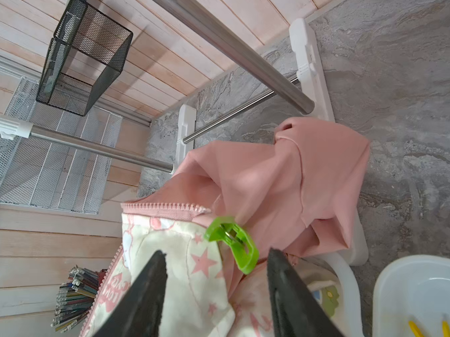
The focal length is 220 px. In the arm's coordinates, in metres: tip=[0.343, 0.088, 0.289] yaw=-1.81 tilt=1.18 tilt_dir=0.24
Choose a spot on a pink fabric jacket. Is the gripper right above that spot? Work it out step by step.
Pink fabric jacket: pixel (292, 168)
Going straight down, the gripper lands at: (379, 268)
Gap right in the picture ≈ -0.006 m
Gap up in the picture ≈ 0.064 m
Picture right, in the arm's axes = (cos(yaw), sin(yaw)) = (cos(-1.81), sin(-1.81)) = (-0.237, -0.972)
Picture up, in the arm's axes = (-sin(yaw), cos(yaw)) = (0.972, -0.237)
Move = gap right × picture right + gap up × picture up = -0.006 × (-0.237, -0.972) + 0.064 × (0.972, -0.237) = (0.064, -0.009) m
New position = tip + move = (0.343, 0.088) + (0.064, -0.009) = (0.407, 0.079) m
Distance to move = √(0.064² + (-0.009)²) = 0.065 m
Lined up (within 0.02 m)? 0.065 ≥ 0.02, so no
